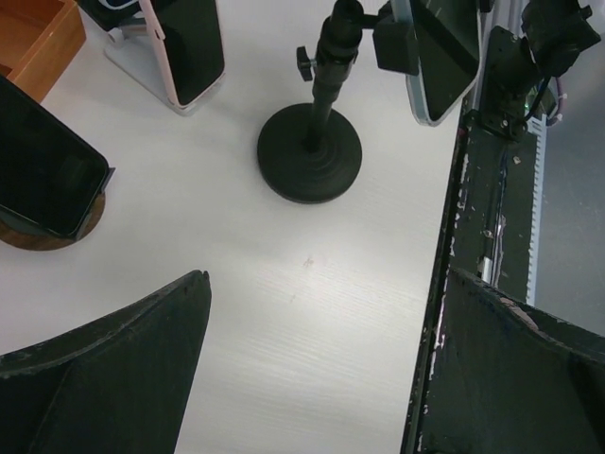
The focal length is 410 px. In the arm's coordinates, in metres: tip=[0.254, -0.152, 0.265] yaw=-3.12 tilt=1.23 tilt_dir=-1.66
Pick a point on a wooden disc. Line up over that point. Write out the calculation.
Wooden disc: at (20, 240)
Spot straight below the gripper: (250, 335)
Offset right in the picture: about -0.196 m
Offset up in the picture: about 0.073 m
Picture right, in the arm's axes = (cos(yaw), sin(yaw)) = (cos(-3.12), sin(-3.12)) = (-1.000, -0.022)
Picture up, in the arm's axes = (-sin(yaw), cos(yaw)) = (0.022, -1.000)
Move = offset right * picture right + offset up * picture up = -0.196 * (-1.000, -0.022) + 0.073 * (0.022, -1.000) = (0.198, -0.069) m
Target = tip + move = (0.254, -0.152) + (0.198, -0.069) = (0.452, -0.221) m
Distance to move = sqrt(0.198^2 + (-0.069)^2) = 0.210 m
Lined up already (within 0.02 m)? 0.210 >= 0.02, so no
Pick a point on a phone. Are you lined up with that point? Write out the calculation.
Phone: at (6, 155)
Spot straight below the gripper: (250, 335)
Offset right in the picture: about -0.175 m
Offset up in the picture: about 0.102 m
Picture right, in the arm's axes = (cos(yaw), sin(yaw)) = (cos(-3.12), sin(-3.12)) = (-1.000, -0.022)
Picture up, in the arm's axes = (-sin(yaw), cos(yaw)) = (0.022, -1.000)
Move = offset right * picture right + offset up * picture up = -0.175 * (-1.000, -0.022) + 0.102 * (0.022, -1.000) = (0.177, -0.098) m
Target = tip + move = (0.254, -0.152) + (0.177, -0.098) = (0.431, -0.250) m
Distance to move = sqrt(0.177^2 + (-0.098)^2) = 0.202 m
Lined up (within 0.02 m)? 0.202 >= 0.02, so no
